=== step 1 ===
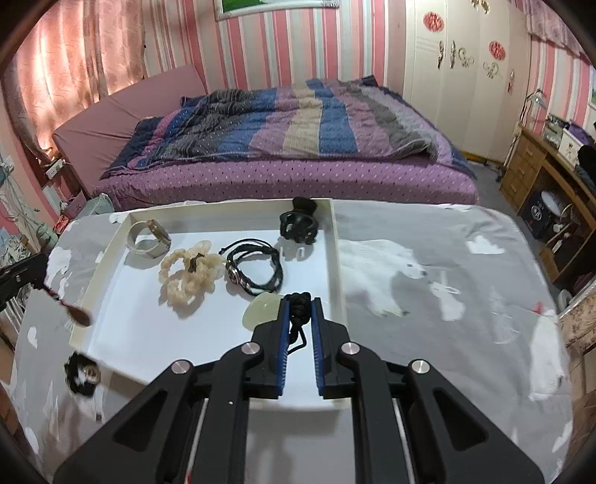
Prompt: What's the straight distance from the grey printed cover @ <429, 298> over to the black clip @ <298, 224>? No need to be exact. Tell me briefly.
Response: 7 in or so.

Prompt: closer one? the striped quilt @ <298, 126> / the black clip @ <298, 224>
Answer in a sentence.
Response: I'd say the black clip.

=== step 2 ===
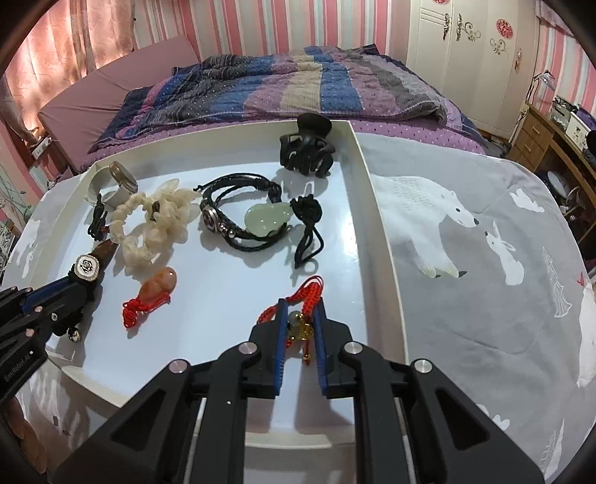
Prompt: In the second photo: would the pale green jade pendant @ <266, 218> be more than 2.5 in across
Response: No.

